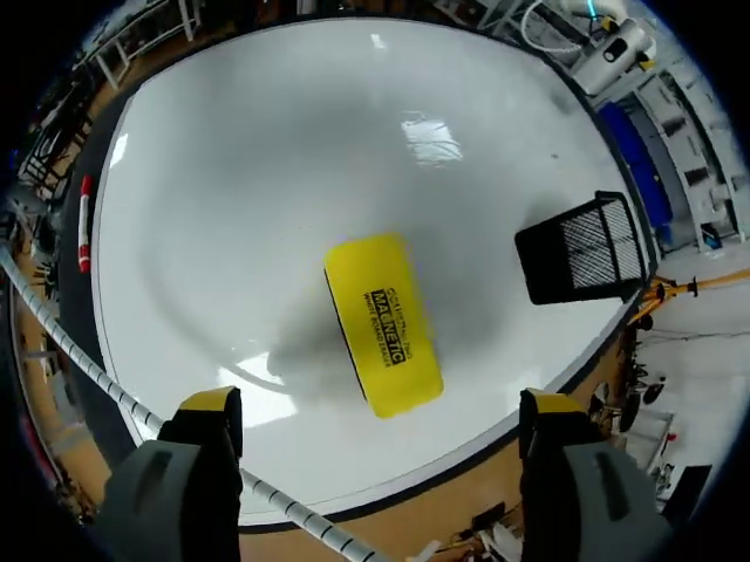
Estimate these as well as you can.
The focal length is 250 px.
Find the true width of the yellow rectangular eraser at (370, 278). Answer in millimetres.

49 millimetres

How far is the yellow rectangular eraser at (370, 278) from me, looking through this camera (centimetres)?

14.4 centimetres

